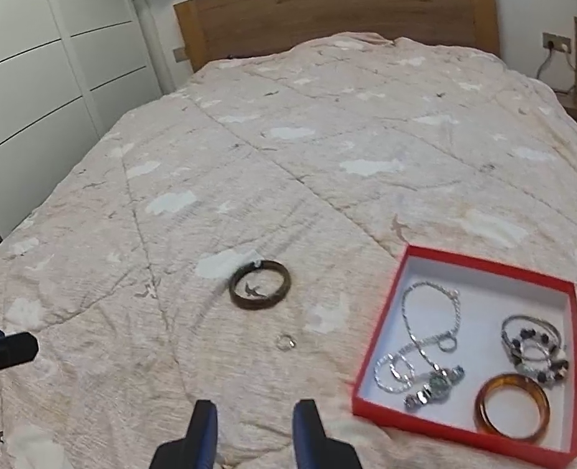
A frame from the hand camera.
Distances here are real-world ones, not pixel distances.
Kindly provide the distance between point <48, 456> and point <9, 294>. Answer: roughly 0.372 m
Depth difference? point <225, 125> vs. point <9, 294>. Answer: roughly 0.485 m
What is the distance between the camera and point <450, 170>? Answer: roughly 0.640 m
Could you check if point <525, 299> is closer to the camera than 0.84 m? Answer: yep
